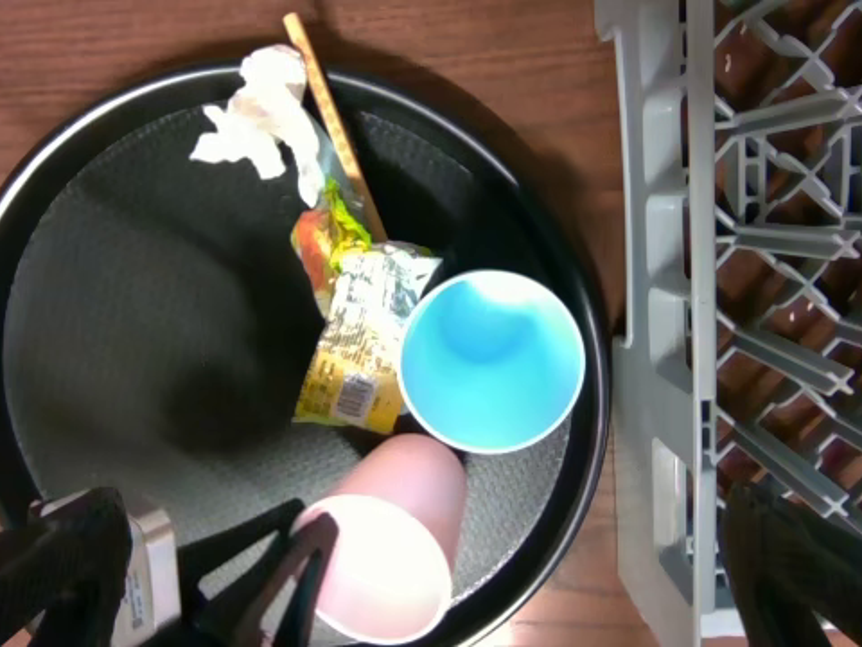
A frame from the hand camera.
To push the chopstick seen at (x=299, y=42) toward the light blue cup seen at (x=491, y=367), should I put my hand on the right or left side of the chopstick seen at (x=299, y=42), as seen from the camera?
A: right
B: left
B

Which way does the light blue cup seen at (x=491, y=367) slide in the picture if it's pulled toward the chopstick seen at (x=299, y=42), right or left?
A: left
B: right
A

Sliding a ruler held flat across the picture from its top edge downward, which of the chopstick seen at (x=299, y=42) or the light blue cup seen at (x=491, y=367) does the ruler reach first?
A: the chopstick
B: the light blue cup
A

